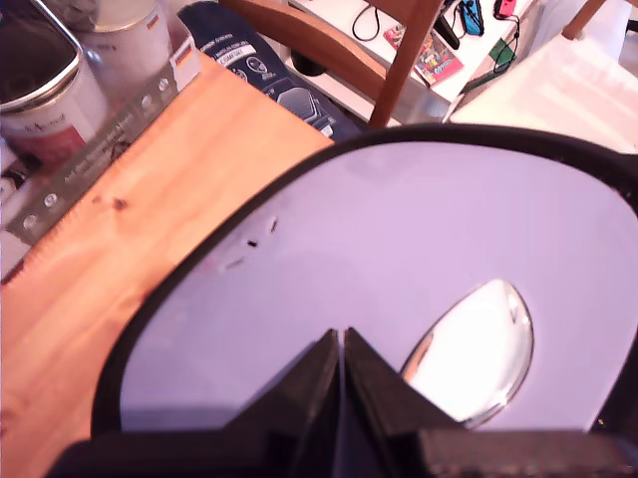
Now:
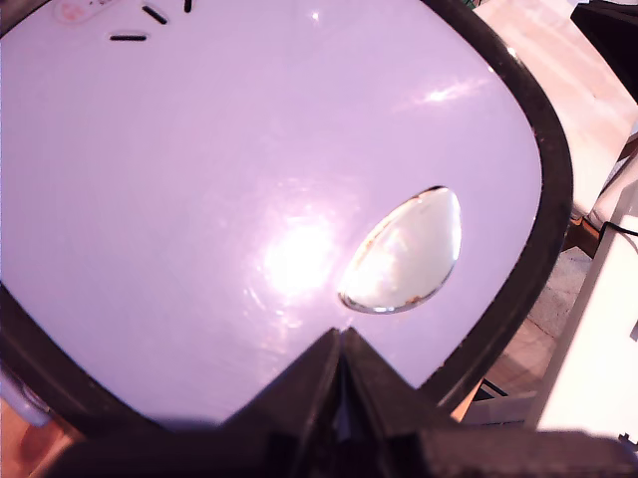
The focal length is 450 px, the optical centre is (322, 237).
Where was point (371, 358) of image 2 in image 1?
on the gripper
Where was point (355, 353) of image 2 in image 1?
on the gripper
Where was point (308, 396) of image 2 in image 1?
on the gripper
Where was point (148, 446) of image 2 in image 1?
on the gripper
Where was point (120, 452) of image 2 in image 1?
on the gripper
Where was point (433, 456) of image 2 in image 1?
on the gripper
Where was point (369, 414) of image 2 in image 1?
on the gripper
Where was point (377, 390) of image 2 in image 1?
on the gripper
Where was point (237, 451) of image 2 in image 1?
on the gripper
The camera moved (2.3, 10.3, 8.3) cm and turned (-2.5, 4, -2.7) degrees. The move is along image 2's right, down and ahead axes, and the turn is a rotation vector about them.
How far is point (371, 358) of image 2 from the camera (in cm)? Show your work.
In image 1: it moves with the camera, so can't triangulate
Depth by eye ≈ 10.9 cm
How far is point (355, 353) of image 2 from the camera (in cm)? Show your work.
In image 1: it moves with the camera, so can't triangulate
Depth by eye ≈ 11.2 cm
